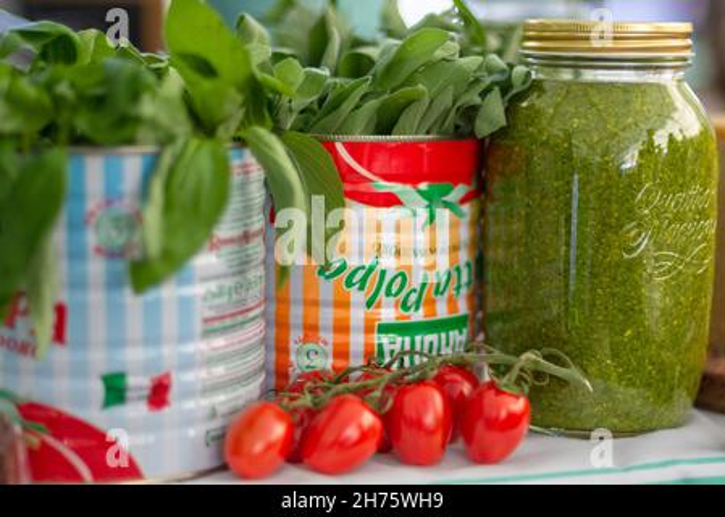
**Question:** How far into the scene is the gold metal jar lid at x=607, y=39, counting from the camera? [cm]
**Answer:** 84.6 cm

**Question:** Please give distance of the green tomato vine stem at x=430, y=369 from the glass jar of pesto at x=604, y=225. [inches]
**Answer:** 4.5 in

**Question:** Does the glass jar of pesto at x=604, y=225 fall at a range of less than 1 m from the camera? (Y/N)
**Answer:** Y

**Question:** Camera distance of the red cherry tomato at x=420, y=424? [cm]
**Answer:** 80.9 cm

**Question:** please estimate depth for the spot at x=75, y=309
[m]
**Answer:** 0.768 m

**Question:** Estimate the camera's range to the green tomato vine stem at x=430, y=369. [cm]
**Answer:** 82.8 cm

